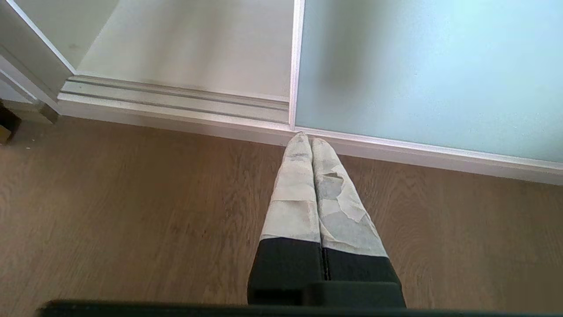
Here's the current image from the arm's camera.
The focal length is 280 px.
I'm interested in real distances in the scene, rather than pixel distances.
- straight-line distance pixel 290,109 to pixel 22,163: 74.0 cm
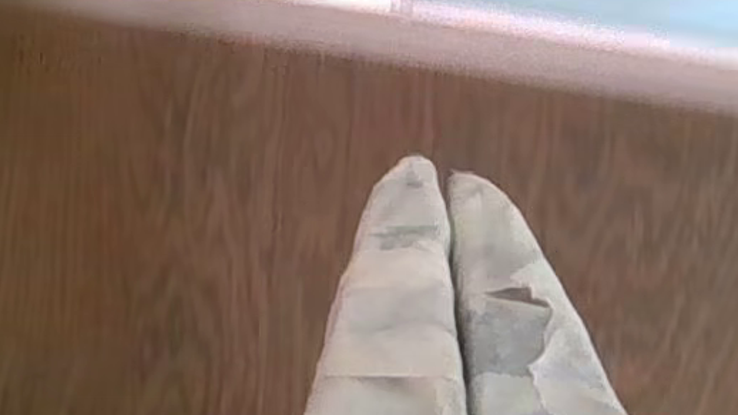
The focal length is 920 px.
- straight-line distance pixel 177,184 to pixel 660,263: 32.1 cm
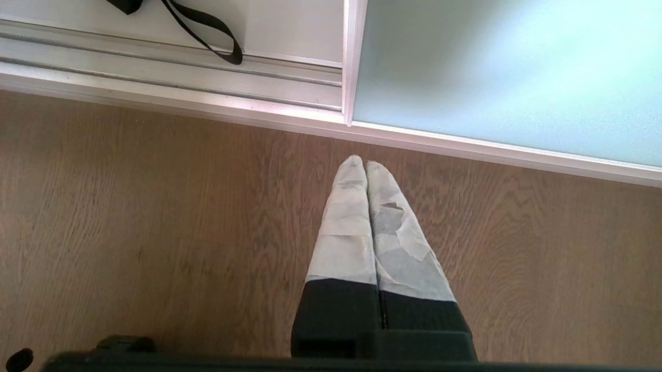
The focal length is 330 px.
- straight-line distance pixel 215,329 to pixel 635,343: 73.9 cm
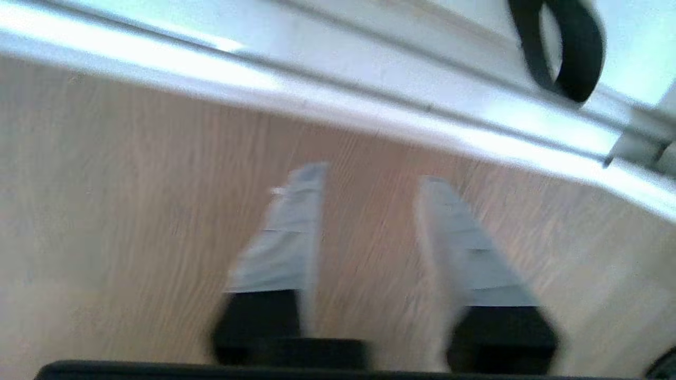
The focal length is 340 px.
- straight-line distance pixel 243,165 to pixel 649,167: 53.8 cm
